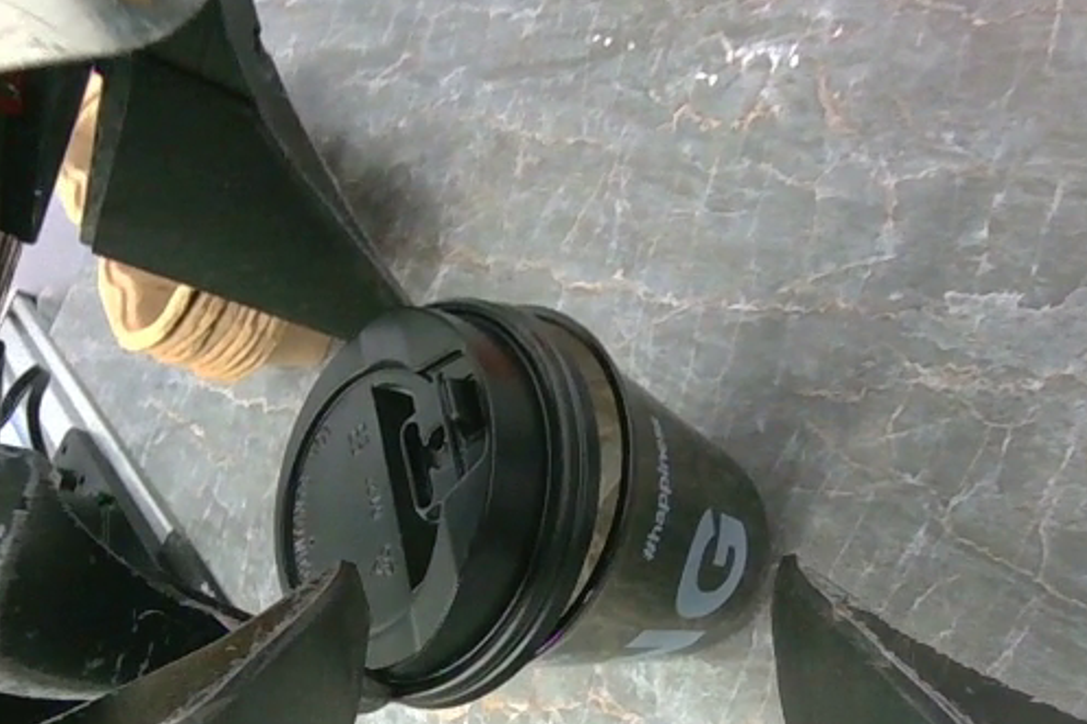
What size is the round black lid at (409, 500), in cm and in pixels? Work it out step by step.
Real size: about 7.3 cm
Opposite edges: (368, 667), (455, 317)
Apparent size = sqrt((455 - 368)^2 + (667 - 317)^2) = 361 px
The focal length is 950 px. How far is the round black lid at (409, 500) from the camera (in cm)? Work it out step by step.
Depth = focal length * real size / apparent size = 950 * 7.3 / 361 = 19.2 cm
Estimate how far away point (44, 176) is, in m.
0.141
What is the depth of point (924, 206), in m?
0.268
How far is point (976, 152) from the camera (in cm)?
26.3
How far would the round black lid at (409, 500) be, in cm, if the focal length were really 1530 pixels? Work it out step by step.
Depth = focal length * real size / apparent size = 1530 * 7.3 / 361 = 30.9 cm
